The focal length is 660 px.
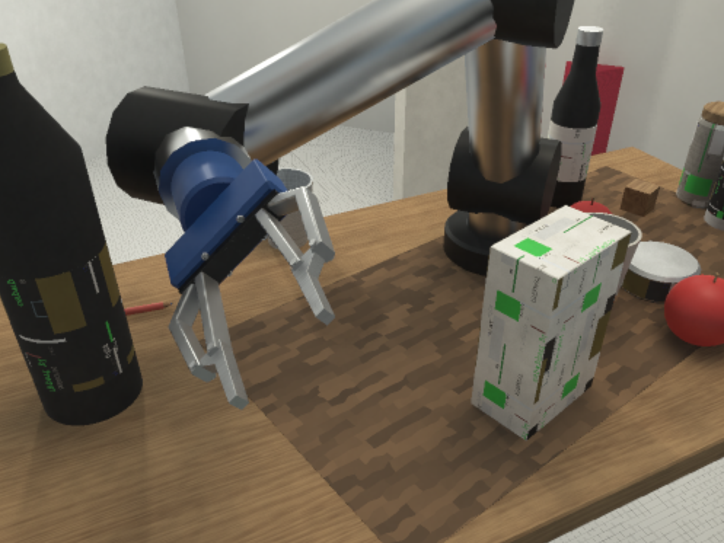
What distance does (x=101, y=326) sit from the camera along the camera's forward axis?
54.1cm

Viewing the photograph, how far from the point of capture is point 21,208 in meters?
0.462

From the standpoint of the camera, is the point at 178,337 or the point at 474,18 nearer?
the point at 178,337

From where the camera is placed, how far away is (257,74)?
53.8cm

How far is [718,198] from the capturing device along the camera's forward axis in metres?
0.848

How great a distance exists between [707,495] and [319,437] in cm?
143.2

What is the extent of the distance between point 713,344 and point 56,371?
60.5 centimetres

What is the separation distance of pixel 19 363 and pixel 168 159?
303 millimetres

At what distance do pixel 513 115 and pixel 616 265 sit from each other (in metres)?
0.192

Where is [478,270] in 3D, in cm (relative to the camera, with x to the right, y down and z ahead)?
(13.6, -0.1, 76.6)

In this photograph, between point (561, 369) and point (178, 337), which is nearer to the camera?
point (178, 337)

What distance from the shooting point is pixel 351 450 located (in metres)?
0.549

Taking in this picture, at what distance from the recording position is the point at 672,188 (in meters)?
0.964

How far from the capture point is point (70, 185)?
0.480 meters

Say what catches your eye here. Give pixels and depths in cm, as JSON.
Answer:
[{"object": "box", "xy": [545, 316], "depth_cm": 48.7}, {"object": "bottle", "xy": [42, 243], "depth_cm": 48.0}, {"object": "jar", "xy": [710, 150], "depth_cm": 86.3}, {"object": "cube", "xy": [640, 197], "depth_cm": 88.2}]

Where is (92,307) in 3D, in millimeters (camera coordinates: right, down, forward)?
(-216, 30, 528)

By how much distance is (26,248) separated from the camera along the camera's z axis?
1.568 ft
